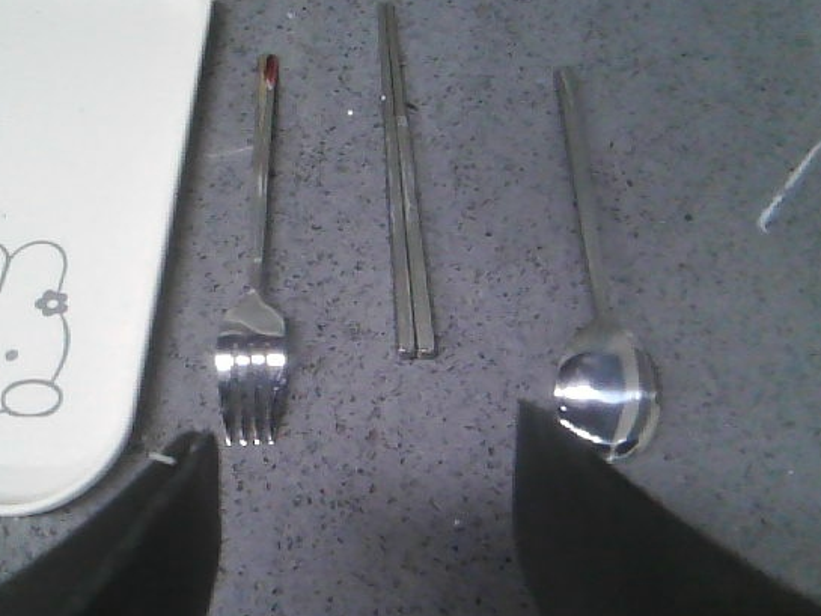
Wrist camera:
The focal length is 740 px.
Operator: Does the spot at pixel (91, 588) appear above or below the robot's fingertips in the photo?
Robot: Below.
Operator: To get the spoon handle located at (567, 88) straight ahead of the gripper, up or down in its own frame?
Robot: Up.
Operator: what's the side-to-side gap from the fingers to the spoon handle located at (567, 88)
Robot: Right: 3.6 in.
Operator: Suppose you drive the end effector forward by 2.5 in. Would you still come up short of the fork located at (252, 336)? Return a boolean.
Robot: True
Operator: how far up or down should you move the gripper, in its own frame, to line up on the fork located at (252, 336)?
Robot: Down: 1.8 in.
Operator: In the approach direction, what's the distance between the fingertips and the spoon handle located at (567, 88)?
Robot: 9.9 in.
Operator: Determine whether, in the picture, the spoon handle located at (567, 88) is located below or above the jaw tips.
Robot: Above.
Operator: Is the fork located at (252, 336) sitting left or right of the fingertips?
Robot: Left.
